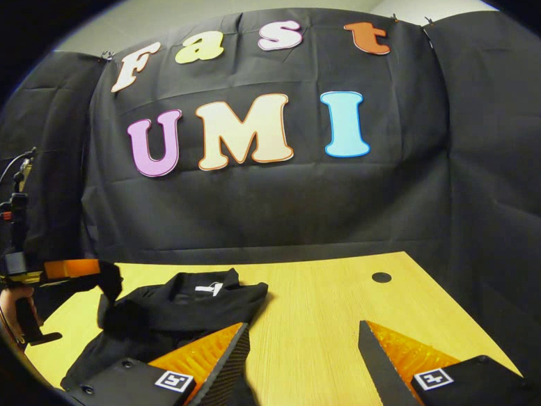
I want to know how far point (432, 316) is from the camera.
31.6 cm

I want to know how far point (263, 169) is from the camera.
85.3 cm

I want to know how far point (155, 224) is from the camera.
93.7 cm

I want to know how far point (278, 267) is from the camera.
63.7 cm

